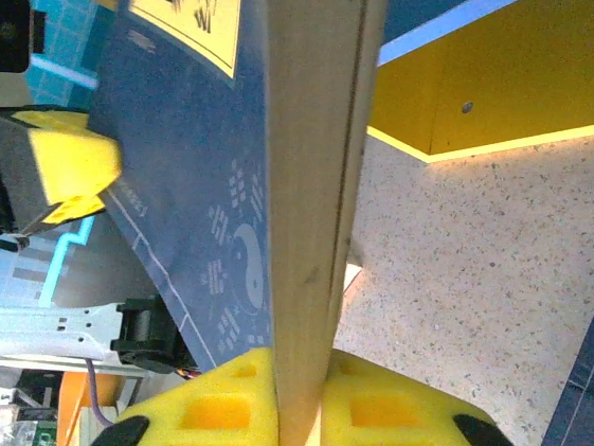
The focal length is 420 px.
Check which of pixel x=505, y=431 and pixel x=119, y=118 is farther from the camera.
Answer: pixel x=505, y=431
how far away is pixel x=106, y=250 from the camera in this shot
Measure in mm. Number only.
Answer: 796
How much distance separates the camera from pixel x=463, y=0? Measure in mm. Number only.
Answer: 172
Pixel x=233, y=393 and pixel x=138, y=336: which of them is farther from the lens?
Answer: pixel x=138, y=336
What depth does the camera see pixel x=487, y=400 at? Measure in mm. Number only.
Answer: 265
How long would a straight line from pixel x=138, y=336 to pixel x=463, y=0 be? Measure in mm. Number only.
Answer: 479
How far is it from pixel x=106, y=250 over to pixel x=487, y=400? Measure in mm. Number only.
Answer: 725
